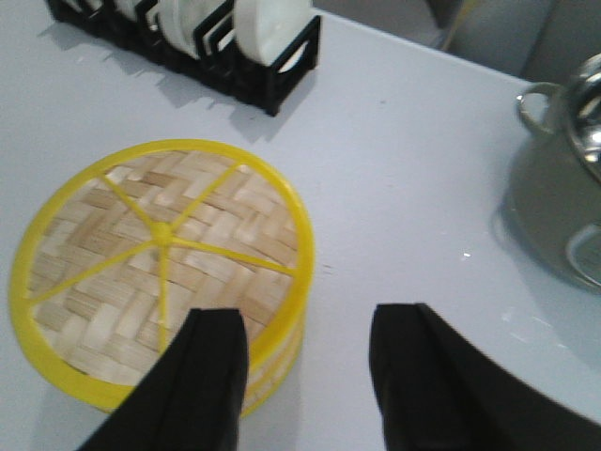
(1) From the camera, how far is the lid seen at (160, 253)? Answer in millimetres. Leave out the unit.
Solution: 325
(2) depth of pixel (384, 158)
Answer in millimetres. Leave out the unit.
Solution: 579
(3) Pixel (120, 424) vs pixel (194, 281), which is nearer the lens?
Solution: pixel (120, 424)
(4) Compare the depth of pixel (421, 379) and pixel (161, 241); which is closer to the camera?
Solution: pixel (421, 379)
(5) Find the distance between pixel (576, 28) and the camera. Answer in millimetres. Leave out the unit.
Solution: 699
(6) how far away is pixel (589, 217) from the camera in this shot
Answer in millimetres. Leave out the unit.
Solution: 410
